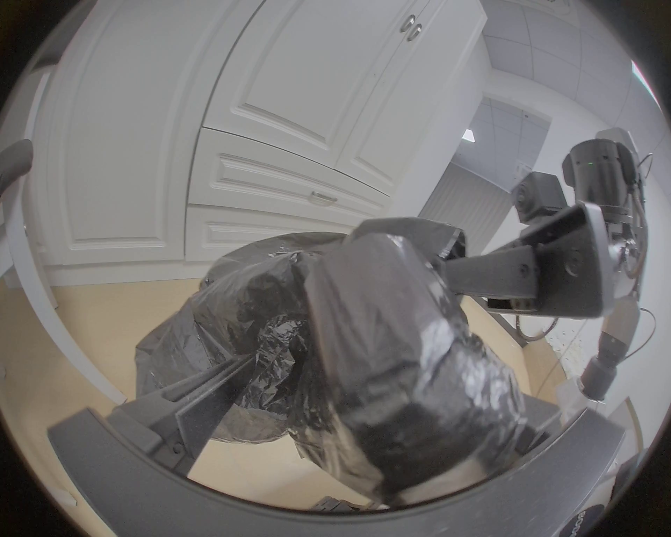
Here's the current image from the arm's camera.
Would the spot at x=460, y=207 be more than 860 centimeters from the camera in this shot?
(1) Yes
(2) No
2
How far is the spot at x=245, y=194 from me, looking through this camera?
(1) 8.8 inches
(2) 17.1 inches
2
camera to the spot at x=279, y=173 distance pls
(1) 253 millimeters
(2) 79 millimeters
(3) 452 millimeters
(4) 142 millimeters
3
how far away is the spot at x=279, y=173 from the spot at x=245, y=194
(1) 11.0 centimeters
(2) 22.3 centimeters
1
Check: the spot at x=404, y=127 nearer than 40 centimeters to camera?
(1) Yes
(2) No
2
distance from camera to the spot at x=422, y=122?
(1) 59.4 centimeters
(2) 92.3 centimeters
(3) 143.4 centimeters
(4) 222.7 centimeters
1
